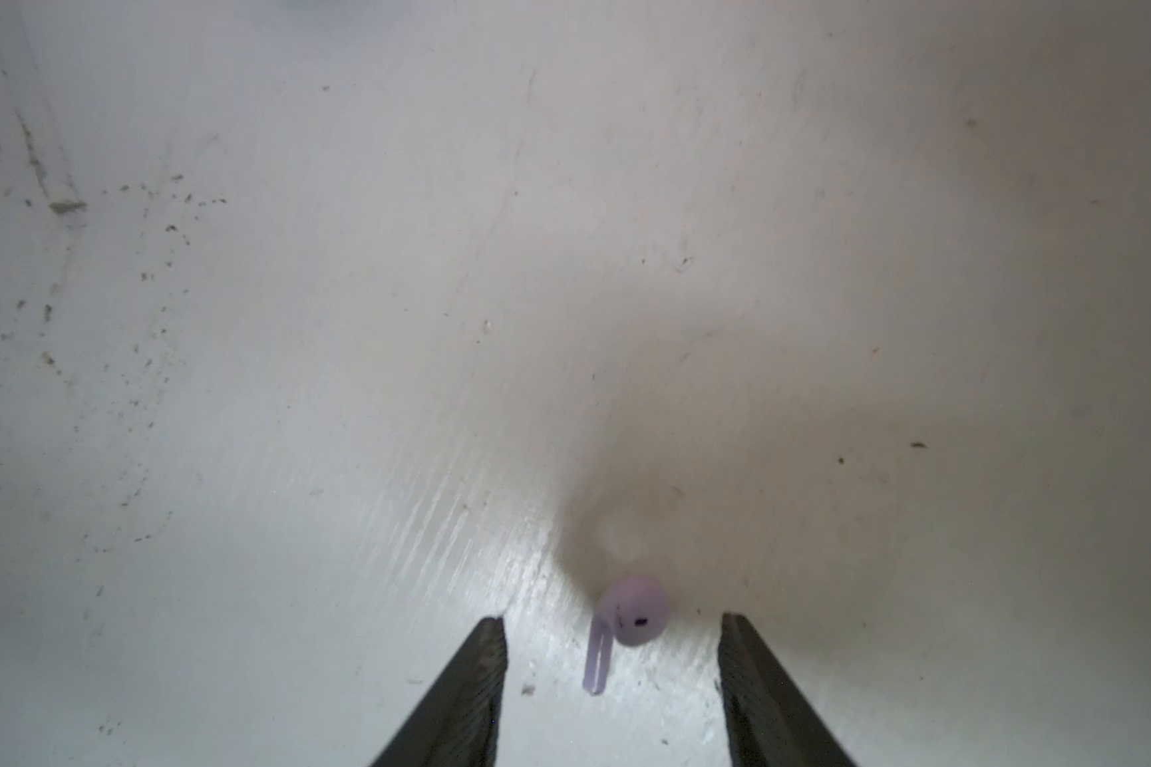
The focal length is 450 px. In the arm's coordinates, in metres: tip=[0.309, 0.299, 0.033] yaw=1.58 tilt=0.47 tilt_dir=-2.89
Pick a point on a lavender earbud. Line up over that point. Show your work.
Lavender earbud: pixel (633, 608)
Going straight down, the gripper lands at: (616, 594)
Error right in the image ≈ 0.004 m
Error up in the image ≈ -0.003 m
Image right, in the arm's axes = (cos(yaw), sin(yaw)) = (cos(1.58), sin(1.58)) = (-0.009, 1.000)
Image up, in the arm's axes = (-sin(yaw), cos(yaw)) = (-1.000, -0.009)
Move = error right * image right + error up * image up = 0.004 * (-0.009, 1.000) + (-0.003) * (-1.000, -0.009) = (0.003, 0.004) m
Goal = tip + move = (0.309, 0.299) + (0.003, 0.004) = (0.312, 0.303) m
Distance to move = sqrt(0.003^2 + 0.004^2) = 0.005 m
Lined up before the move (within 0.02 m)? 0.005 < 0.02, so yes
